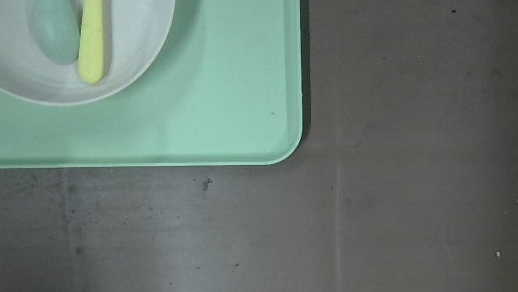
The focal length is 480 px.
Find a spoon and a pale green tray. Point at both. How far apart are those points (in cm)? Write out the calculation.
Spoon: at (53, 11), depth ~ 40.0 cm
Pale green tray: at (217, 99), depth ~ 42.1 cm
Offset across the image ~ 15.1 cm
Depth offset = 42.1 - 40.0 = 2.1 cm
Distance = sqrt(offset across the image**2 + depth offset**2) = sqrt(15.1**2 + 2.1**2) = 15.2 cm
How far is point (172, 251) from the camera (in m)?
0.448
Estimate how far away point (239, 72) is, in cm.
41.6
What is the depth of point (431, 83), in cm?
42.3
